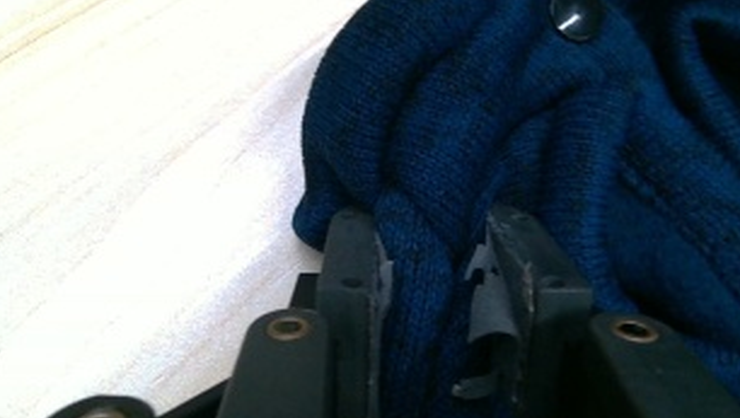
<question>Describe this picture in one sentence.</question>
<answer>A dark two-fingered gripper with torn grey tape on its fingers is around a fold of a dark blue knitted garment on a pale surface.</answer>
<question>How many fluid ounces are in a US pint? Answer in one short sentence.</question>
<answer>A US pint has 16 US fluid ounces.</answer>
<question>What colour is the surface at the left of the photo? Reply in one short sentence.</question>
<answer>The surface is a pale, whitish cream colour.</answer>
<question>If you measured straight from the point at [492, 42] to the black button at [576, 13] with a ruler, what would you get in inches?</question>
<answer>0.9 inches</answer>
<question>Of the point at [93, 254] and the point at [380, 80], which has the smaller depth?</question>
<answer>the point at [380, 80]</answer>
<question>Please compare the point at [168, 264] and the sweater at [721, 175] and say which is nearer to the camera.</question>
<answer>the sweater at [721, 175]</answer>
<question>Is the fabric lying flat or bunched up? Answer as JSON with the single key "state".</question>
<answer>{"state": "bunched up"}</answer>
